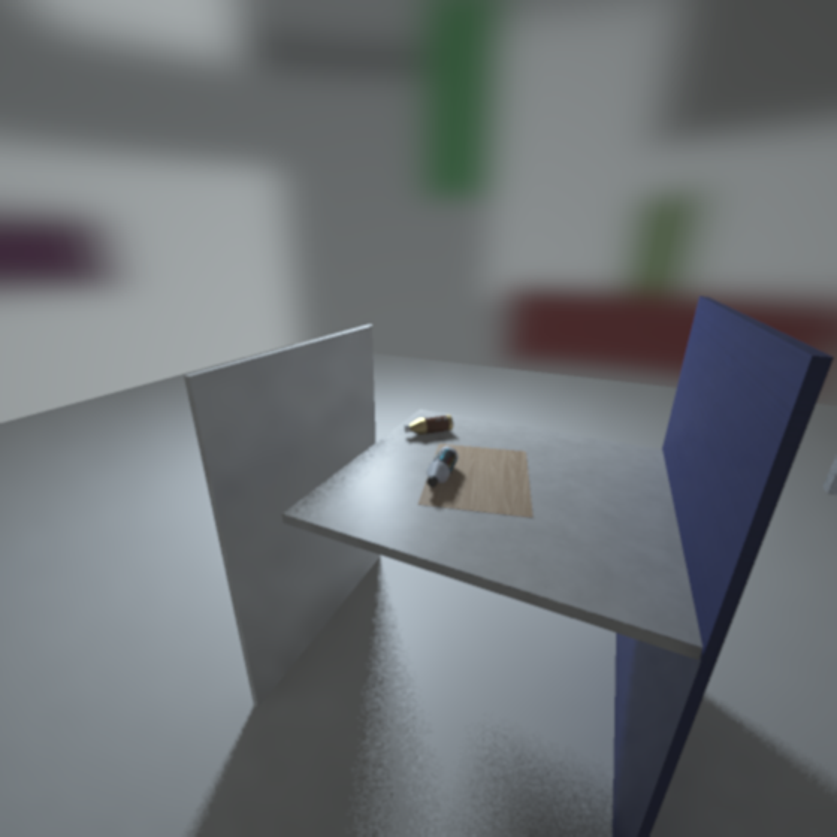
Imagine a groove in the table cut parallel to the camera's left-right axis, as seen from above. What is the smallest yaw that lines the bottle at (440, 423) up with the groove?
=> roughly 21 degrees
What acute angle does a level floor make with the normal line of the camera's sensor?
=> roughly 22 degrees
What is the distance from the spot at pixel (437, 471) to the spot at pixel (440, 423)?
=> roughly 362 mm
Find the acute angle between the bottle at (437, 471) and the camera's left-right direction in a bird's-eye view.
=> roughly 70 degrees
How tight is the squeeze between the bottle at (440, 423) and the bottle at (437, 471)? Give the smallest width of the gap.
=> roughly 200 mm
